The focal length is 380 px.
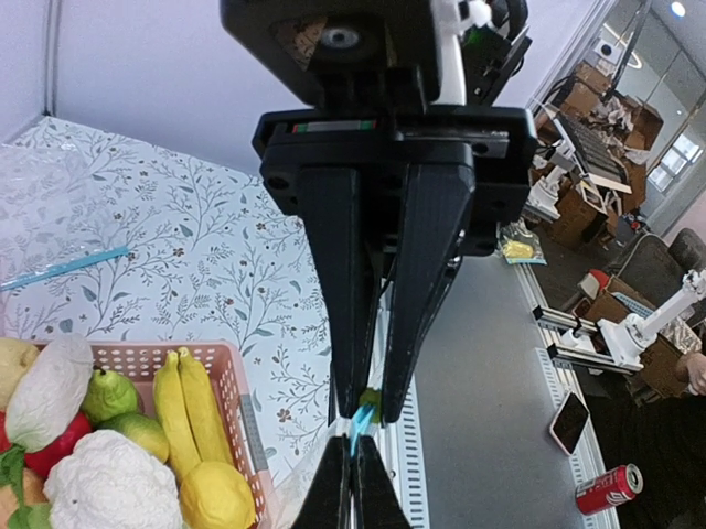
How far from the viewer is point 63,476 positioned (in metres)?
0.18

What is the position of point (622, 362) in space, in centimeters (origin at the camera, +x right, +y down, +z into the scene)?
(72.1, 27.1, 78.8)

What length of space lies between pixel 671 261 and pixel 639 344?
85.7 centimetres

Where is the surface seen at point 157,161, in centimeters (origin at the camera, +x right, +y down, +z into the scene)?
(-37.7, -19.2, 65.6)

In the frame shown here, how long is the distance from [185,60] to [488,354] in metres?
0.81

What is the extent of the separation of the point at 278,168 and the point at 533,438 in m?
0.65

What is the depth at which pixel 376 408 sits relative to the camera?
11.2 centimetres

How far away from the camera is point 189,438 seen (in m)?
0.34

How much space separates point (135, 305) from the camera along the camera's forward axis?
444 millimetres

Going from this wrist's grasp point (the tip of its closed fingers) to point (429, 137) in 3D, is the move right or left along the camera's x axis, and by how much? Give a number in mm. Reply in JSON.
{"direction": "right", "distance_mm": 26}

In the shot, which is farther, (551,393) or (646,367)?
(646,367)

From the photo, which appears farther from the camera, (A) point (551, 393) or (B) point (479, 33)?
(A) point (551, 393)

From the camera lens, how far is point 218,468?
0.28 meters

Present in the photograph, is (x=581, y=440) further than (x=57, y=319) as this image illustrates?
Yes

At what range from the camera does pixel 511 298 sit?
0.83m

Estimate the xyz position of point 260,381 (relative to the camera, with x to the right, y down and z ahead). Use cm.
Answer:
(-11.2, 15.5, 45.2)

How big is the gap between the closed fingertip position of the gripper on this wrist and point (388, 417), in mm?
19

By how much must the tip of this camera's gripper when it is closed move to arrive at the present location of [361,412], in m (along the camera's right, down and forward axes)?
(0.003, -0.006, 0.012)

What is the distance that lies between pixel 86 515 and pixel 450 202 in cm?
28.8

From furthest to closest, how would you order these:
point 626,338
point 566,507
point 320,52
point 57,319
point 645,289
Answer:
point 645,289 > point 626,338 > point 566,507 > point 57,319 > point 320,52

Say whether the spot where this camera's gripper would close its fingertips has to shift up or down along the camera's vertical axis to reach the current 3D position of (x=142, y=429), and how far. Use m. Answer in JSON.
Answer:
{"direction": "down", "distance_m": 0.105}

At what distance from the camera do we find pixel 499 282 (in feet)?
2.78

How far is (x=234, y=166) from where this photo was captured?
2.591 feet

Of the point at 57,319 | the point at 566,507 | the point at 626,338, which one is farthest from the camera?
the point at 626,338

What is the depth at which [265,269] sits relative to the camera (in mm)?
586

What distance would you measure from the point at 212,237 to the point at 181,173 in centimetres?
17.9

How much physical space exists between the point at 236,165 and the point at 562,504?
0.92 m
